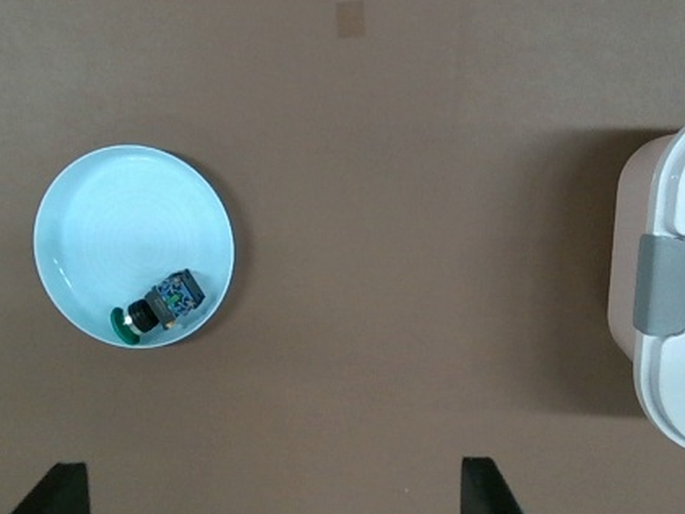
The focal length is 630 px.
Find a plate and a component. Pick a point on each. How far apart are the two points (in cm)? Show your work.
Plate: pixel (119, 228), depth ≈ 58.5 cm
Component: pixel (161, 303), depth ≈ 55.8 cm
Difference across the image ≈ 8.1 cm
Depth difference = 58.5 - 55.8 = 2.7 cm
Straight-line distance = sqrt(difference across the image^2 + depth difference^2) = sqrt(8.1^2 + 2.7^2) = 8.5 cm
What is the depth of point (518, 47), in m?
0.533
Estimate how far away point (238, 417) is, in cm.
60.3
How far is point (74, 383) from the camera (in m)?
0.614
